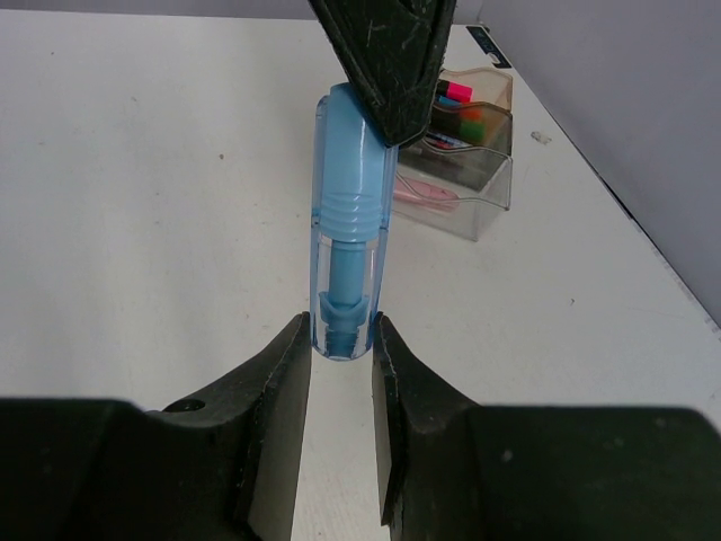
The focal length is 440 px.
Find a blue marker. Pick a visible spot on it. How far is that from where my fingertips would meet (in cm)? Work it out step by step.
Where the fingertips would meet: at (342, 326), depth: about 14.9 cm
Blue marker: at (354, 169), depth: about 13.1 cm
Ahead = object depth - fingertip depth = 13.1 - 14.9 = -1.8 cm
Right of the fingertips: about 0.4 cm
Down from the fingertips: about -4.8 cm
Straight-line distance = sqrt(ahead^2 + right^2 + down^2) = sqrt((-1.8)^2 + 0.4^2 + (-4.8)^2) = 5.1 cm
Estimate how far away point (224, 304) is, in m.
0.381
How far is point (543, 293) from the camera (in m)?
0.478
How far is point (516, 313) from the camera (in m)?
0.455
